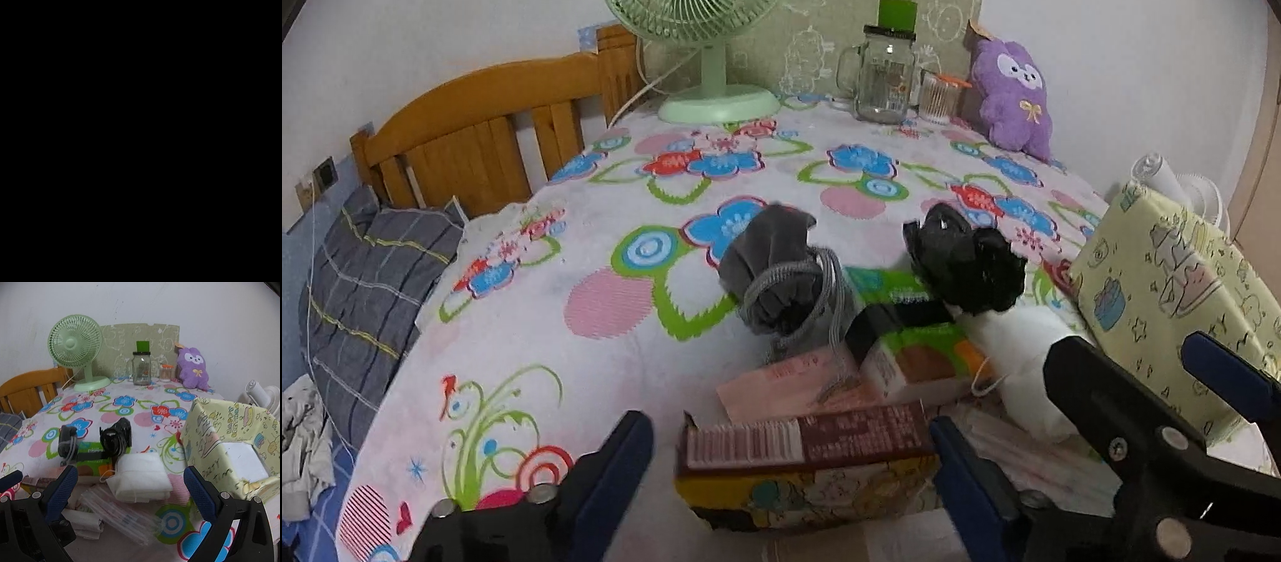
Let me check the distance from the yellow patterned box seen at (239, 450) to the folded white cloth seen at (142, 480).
Approx. 214 millimeters.

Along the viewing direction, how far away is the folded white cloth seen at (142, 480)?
Approx. 146 millimeters.

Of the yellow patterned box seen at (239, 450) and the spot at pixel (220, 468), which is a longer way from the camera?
The yellow patterned box seen at (239, 450).

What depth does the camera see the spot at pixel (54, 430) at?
Approx. 287 millimeters.

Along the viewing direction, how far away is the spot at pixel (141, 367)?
Approx. 490 millimeters.

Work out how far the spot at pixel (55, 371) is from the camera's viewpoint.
Approx. 580 millimeters.

